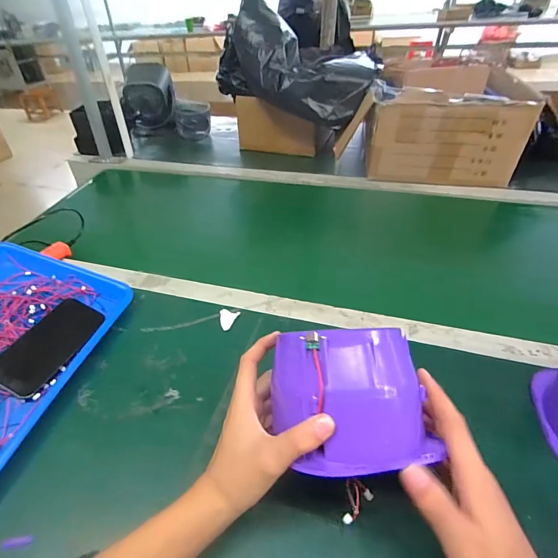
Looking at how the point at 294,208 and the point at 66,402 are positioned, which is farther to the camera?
the point at 294,208

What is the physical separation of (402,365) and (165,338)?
31.3 centimetres

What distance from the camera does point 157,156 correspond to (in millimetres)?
1134

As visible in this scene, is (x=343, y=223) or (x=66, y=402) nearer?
(x=66, y=402)

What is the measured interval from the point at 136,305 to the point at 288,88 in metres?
0.551

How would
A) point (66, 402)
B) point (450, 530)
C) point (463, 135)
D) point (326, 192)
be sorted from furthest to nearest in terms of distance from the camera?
point (326, 192) → point (463, 135) → point (66, 402) → point (450, 530)

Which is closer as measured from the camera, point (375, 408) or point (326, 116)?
point (375, 408)

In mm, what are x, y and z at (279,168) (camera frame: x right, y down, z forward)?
(-1, -315, 1012)

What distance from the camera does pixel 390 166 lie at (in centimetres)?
80.1

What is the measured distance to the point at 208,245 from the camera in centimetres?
122.5

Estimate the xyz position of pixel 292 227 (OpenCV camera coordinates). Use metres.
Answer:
(0.041, -0.177, 1.224)

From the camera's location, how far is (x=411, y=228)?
42.02 inches

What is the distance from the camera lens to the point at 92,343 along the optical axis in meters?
0.447

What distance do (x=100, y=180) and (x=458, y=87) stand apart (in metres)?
0.928

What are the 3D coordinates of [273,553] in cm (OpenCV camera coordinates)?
(-0.6, 23.8, 30.9)

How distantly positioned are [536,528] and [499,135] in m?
0.645

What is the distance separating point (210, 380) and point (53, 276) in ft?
1.019

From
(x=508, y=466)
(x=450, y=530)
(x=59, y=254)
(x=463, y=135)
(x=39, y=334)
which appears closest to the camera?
(x=450, y=530)

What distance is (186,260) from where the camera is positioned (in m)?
1.217

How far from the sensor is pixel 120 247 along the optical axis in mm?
1107

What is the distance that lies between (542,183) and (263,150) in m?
0.699

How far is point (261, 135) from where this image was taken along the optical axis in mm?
941

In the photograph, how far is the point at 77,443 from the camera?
371 millimetres
